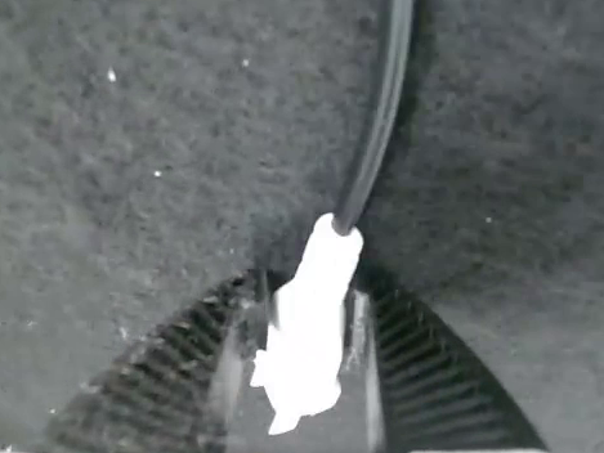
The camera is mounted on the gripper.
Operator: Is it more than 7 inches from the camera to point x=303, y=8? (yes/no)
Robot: No
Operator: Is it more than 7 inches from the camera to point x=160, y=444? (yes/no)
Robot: No
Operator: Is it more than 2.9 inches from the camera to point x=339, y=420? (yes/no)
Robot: Yes
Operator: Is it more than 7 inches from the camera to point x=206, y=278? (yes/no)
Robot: No
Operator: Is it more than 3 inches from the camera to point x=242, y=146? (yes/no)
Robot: Yes
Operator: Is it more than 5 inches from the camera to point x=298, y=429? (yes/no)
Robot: Yes
